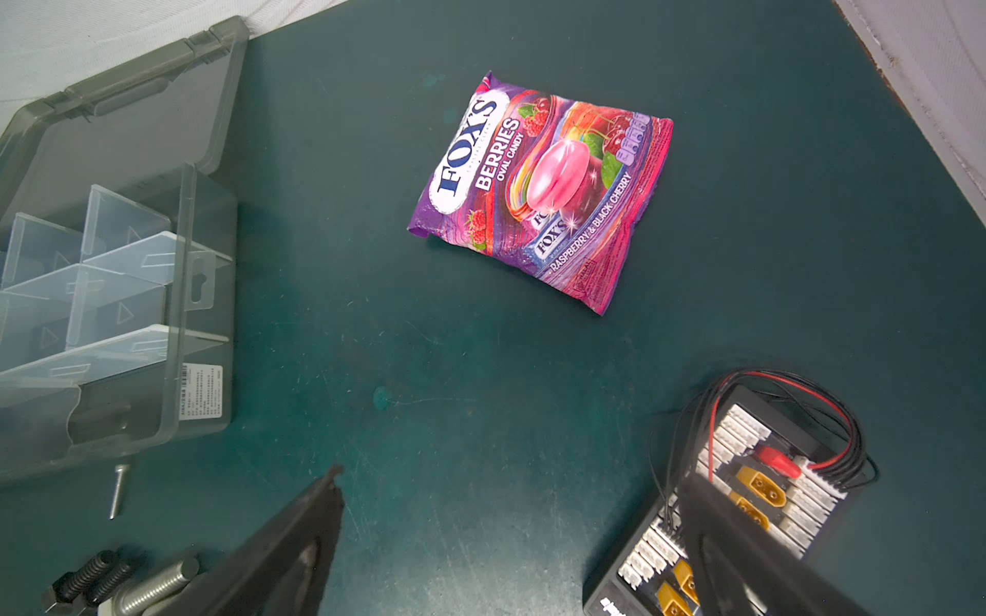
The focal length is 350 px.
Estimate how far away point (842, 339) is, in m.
0.200
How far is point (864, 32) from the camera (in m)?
0.249
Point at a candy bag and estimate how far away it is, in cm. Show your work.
Location: (539, 189)
Opposite edges: (453, 138), (638, 218)
Size in the image = sqrt((638 - 453)^2 + (218 - 138)^2) = 202 px
Physical size ≈ 14.1 cm
Distance from the camera = focal length * physical size / size in the image = 350 * 14.1 / 202 = 24.4 cm
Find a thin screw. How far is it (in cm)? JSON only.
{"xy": [121, 467], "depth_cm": 26.3}
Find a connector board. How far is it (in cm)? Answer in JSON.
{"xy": [796, 507], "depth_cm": 17.0}
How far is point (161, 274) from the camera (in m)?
0.281
